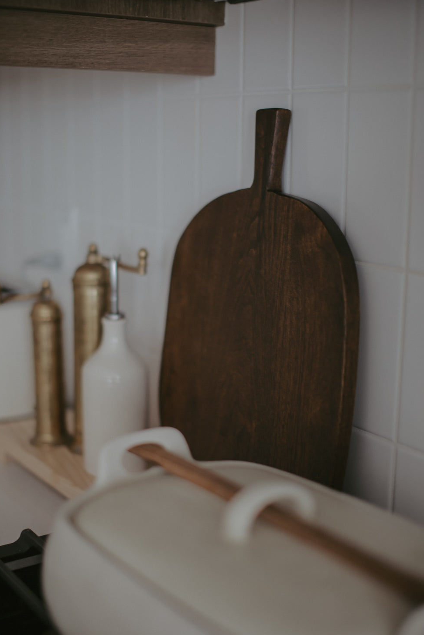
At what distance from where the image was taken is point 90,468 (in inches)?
39.3

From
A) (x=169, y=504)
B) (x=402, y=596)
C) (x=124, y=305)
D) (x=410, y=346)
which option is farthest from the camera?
(x=124, y=305)

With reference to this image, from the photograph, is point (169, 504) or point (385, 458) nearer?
point (169, 504)

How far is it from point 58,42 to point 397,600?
25.5 inches

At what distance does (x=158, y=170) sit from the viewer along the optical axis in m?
1.03

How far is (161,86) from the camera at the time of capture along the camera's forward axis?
1008 millimetres

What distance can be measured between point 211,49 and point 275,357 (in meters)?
0.43

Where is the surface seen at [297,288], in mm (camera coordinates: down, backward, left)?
(-33, -738, -97)

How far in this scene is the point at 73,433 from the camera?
119 cm

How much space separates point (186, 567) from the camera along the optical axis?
42 centimetres

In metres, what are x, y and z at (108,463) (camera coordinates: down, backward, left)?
(0.12, -0.54, 0.09)

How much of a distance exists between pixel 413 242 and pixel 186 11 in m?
0.40

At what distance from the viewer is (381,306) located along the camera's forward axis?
2.32 feet

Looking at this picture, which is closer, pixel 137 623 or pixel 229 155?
pixel 137 623

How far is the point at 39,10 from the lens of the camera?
27.1 inches

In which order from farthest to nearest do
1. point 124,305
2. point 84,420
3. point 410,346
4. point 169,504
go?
point 124,305 > point 84,420 > point 410,346 > point 169,504

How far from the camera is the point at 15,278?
1586 millimetres

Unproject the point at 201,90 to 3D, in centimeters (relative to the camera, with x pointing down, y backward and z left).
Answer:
(-32, -93, 2)

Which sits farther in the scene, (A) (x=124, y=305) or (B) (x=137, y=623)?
(A) (x=124, y=305)

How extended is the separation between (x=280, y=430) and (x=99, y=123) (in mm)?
688

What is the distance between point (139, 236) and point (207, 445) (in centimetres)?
40

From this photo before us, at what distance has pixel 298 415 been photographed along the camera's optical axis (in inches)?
29.3

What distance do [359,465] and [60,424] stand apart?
58cm
